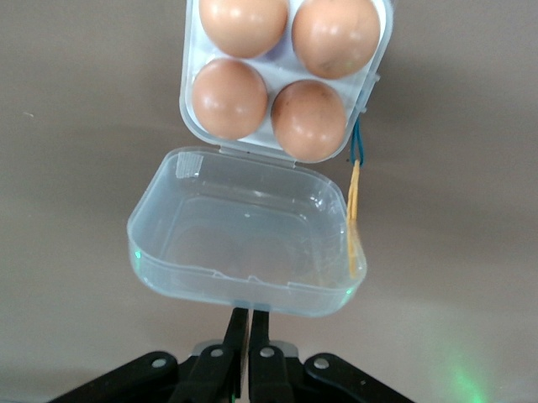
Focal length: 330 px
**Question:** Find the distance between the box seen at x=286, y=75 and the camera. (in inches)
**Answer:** Roughly 7.0 inches.

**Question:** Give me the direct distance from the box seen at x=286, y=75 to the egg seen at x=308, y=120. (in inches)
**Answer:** Roughly 1.1 inches.

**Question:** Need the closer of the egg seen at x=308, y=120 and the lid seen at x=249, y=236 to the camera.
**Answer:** The egg.

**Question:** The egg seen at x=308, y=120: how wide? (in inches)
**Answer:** Roughly 1.6 inches.

